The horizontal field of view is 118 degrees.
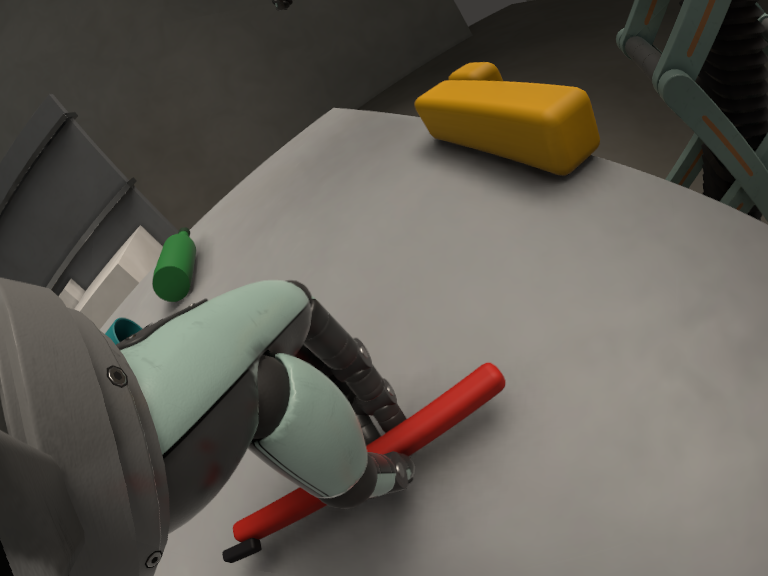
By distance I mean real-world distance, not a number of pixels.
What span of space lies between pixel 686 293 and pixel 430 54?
5226mm

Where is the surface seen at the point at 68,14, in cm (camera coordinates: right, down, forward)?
(-359.3, -311.4, 229.4)

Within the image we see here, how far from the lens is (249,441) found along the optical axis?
72 mm

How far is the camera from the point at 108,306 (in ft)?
6.641

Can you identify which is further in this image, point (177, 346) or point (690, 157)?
point (690, 157)

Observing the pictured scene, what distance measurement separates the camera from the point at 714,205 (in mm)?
170

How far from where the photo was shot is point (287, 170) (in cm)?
70.4

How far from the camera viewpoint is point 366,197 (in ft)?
1.387

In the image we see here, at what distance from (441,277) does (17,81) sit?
5.399 m

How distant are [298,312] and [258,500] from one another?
183 millimetres

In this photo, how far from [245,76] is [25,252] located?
3.005m

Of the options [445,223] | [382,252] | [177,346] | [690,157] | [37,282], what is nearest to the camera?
[177,346]

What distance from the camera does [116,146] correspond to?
11.002 feet

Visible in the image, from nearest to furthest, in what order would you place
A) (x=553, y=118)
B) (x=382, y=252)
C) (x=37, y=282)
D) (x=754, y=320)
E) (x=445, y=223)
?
(x=754, y=320), (x=553, y=118), (x=445, y=223), (x=382, y=252), (x=37, y=282)

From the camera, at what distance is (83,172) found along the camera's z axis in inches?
84.87

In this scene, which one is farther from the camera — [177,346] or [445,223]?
[445,223]

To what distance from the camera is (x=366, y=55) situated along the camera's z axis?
4.033m

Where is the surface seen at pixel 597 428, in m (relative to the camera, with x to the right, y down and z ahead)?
(0.099, 0.065, 0.145)

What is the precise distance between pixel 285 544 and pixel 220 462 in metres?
0.179

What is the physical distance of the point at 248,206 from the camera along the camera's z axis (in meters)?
0.690

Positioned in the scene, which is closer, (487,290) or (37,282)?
(487,290)

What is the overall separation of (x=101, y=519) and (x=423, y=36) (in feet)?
17.533

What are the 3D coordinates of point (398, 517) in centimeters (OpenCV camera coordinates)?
(0.8, 11.9, 16.8)
